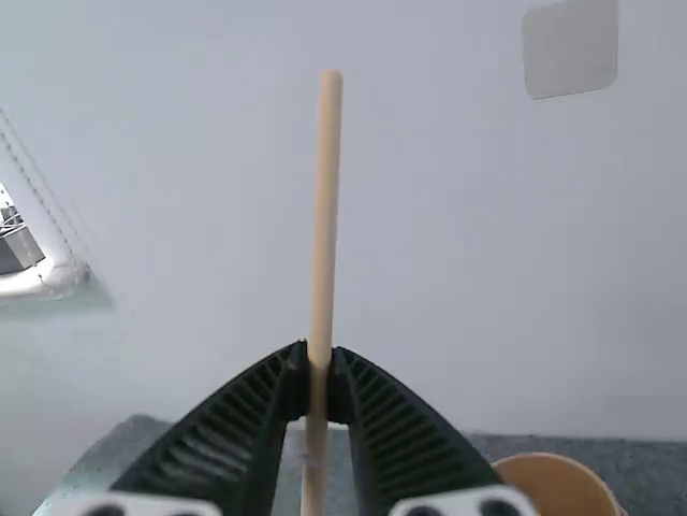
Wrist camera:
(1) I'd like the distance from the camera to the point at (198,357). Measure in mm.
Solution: 616 mm
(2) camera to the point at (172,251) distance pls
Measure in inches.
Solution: 21.0 in
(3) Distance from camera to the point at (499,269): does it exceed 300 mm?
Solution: Yep
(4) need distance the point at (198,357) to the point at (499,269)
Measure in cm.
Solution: 38.7 cm
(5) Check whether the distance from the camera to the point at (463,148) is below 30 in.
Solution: Yep
